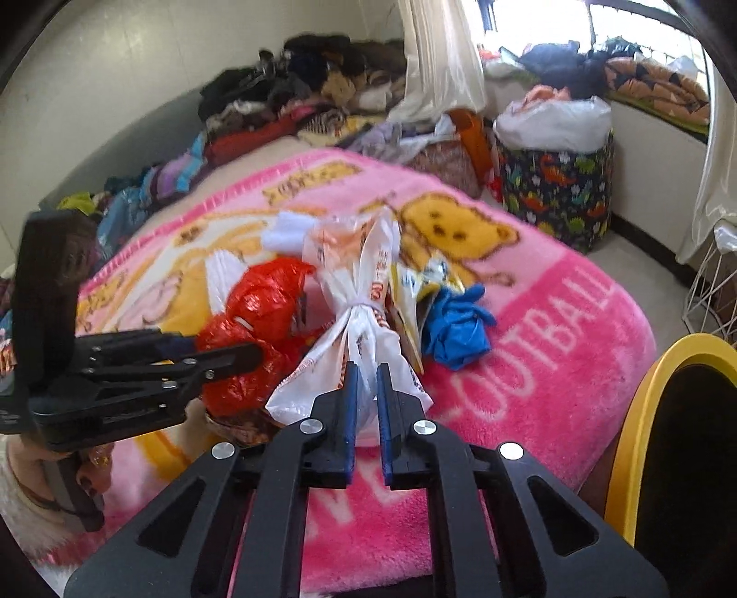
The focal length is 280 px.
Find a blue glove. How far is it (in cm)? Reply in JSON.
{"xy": [454, 335], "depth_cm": 18.2}
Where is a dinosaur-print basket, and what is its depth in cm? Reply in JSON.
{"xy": [558, 192], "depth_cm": 80.2}
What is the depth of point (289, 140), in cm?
123.8
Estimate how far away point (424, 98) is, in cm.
129.0
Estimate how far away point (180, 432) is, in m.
0.186
